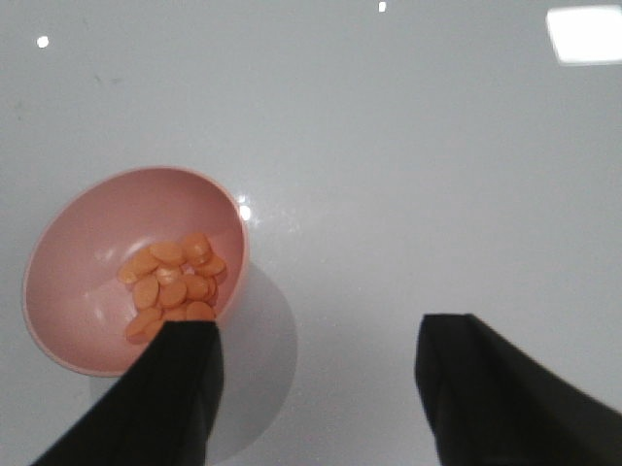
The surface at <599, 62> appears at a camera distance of 405 mm.
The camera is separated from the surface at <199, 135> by 412 mm.
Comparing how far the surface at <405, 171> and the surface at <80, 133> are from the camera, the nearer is the surface at <405, 171>.
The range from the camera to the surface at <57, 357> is 261 mm.
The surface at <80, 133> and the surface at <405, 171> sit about 287 mm from each other.
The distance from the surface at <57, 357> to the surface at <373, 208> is 224 mm.
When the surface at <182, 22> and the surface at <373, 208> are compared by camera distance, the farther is the surface at <182, 22>.
